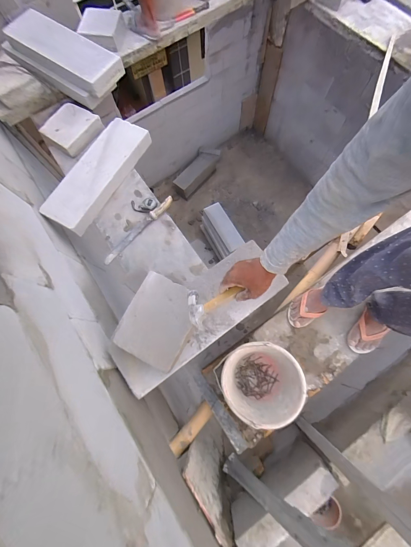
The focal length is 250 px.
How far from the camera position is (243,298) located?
530 millimetres

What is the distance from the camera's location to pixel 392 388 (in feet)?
3.01

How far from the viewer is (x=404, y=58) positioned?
1401 millimetres

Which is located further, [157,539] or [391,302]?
[391,302]

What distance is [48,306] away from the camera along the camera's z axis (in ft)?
2.21

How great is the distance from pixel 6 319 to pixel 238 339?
75.6 centimetres

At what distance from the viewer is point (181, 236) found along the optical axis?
1131 mm

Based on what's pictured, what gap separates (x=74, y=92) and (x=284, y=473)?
6.459 feet

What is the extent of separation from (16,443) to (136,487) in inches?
12.01

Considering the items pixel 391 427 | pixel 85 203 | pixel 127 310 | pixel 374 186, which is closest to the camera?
pixel 374 186

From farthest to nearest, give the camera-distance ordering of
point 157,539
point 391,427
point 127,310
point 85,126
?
point 85,126 → point 391,427 → point 127,310 → point 157,539

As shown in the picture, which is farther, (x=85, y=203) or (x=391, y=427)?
(x=85, y=203)

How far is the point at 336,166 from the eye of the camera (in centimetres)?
33.3

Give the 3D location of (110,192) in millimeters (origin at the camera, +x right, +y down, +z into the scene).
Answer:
(-462, -391, 1190)

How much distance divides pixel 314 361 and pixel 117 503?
74.0 cm

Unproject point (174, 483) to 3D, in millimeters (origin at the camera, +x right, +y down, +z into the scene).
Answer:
(-90, 615, 720)

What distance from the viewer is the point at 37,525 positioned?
1.020 ft

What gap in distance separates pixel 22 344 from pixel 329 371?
94.9cm

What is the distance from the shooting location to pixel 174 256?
43.74 inches

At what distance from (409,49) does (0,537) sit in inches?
94.46

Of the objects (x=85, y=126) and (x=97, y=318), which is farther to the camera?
(x=85, y=126)

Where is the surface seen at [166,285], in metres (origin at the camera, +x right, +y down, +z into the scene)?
(-0.119, 0.035, 0.754)

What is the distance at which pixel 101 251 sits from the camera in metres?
1.45
